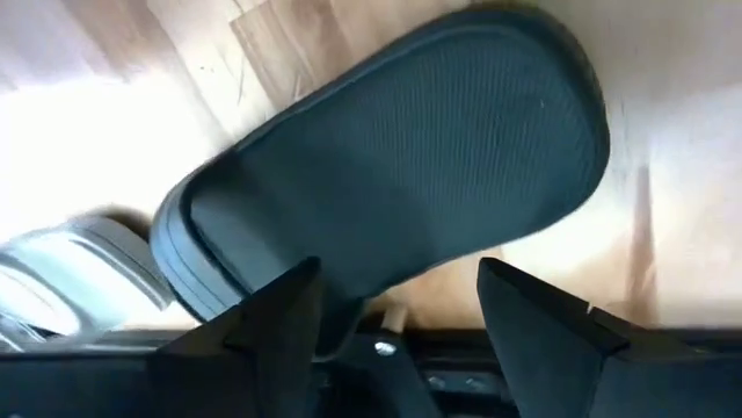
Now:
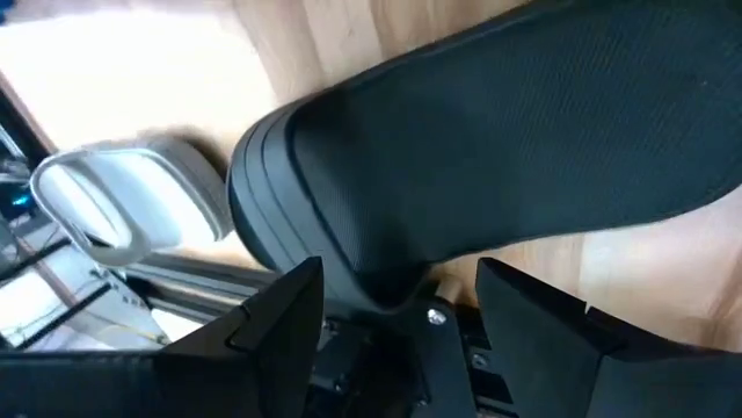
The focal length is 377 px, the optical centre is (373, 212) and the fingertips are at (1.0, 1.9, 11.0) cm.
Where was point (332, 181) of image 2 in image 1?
[253, 237]
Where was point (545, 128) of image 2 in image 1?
[429, 158]
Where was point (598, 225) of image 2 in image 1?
[510, 236]
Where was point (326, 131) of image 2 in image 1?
[229, 193]
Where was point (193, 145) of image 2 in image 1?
[118, 221]
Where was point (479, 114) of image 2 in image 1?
[366, 154]
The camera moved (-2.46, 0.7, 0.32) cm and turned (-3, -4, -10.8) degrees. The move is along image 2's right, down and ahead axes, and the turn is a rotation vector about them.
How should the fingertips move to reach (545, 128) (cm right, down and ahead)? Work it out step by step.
In image 1: (429, 158)
Lens distortion: small
Without the rotation = (429, 158) rotated by (3, 4, 10.8) degrees = (468, 151)
Shift in x = 468 - 545 = -77 px
Pixels from centre = 468 - 373 = 95 px
Depth = (focal length * move right - pixels from centre * move ahead) / shift = (377 * (-2.46) - 95 * 0.32) / (-77) = (-927.42 - 30.4) / (-77) = -957.82 / (-77) = 12.4 cm
Right of the camera = (x - centre x) * depth / focal length = (545 - 373) * 12.4 / 377 = 5.7 cm
Down from the camera = (y - centre y) * depth / focal length = (128 - 212) * 12.4 / 377 = -2.8 cm
Offset = (right, down, depth) - fingertips = (5.7, -2.8, 12.4) - (1.0, 1.9, 11.0) = (4.7, -4.7, 1.4) cm
Would the fingertips close on that exact spot? no
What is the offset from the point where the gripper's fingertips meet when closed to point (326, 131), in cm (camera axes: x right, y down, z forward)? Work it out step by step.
In image 1: (229, 193)
Lens distortion: small
Without the rotation = (229, 193) rotated by (3, 4, 10.8) degrees = (265, 150)
Shift in x = 265 - 326 = -61 px
Pixels from centre = 265 - 373 = -108 px
Depth = (focal length * move right - pixels from centre * move ahead) / shift = (377 * (-2.46) - (-108) * 0.32) / (-61) = (-927.42 - (-34.56)) / (-61) = -892.86 / (-61) = 14.6 cm
Right of the camera = (x - centre x) * depth / focal length = (326 - 373) * 14.6 / 377 = -1.8 cm
Down from the camera = (y - centre y) * depth / focal length = (131 - 212) * 14.6 / 377 = -3.1 cm
Offset = (right, down, depth) - fingertips = (-1.8, -3.1, 14.6) - (1.0, 1.9, 11.0) = (-2.8, -5.0, 3.6) cm
Would the fingertips close on that exact spot? no
